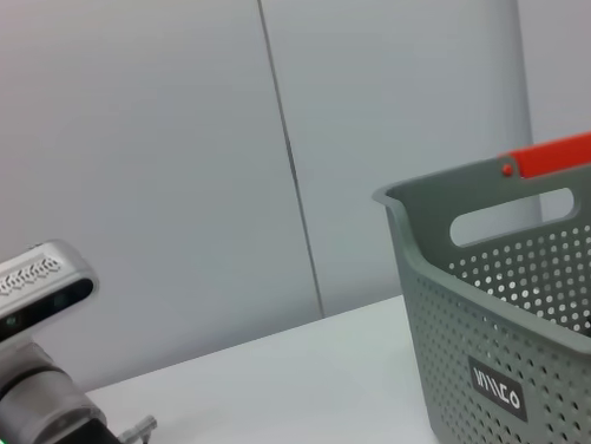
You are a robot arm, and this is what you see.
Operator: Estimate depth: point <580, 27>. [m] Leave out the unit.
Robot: 0.749
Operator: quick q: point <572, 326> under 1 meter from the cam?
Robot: Yes
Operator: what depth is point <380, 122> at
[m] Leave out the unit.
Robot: 0.872
